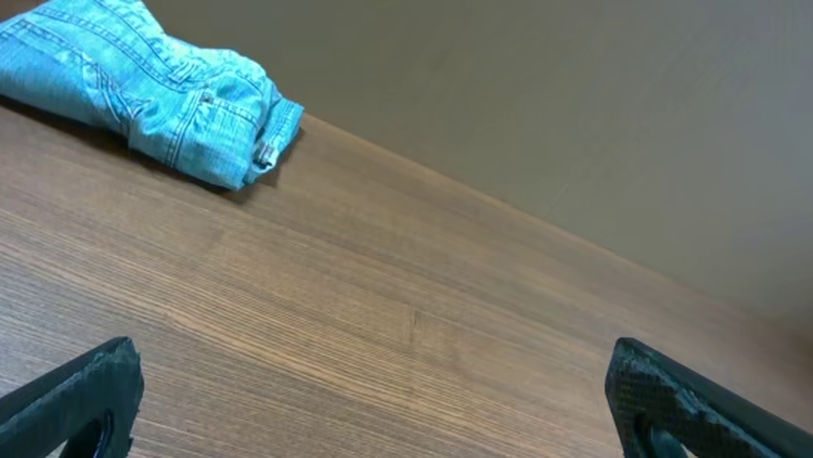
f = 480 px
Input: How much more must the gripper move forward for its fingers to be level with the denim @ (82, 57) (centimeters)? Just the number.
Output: 32.0
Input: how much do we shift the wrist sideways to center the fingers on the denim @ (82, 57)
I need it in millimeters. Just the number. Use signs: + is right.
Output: -237
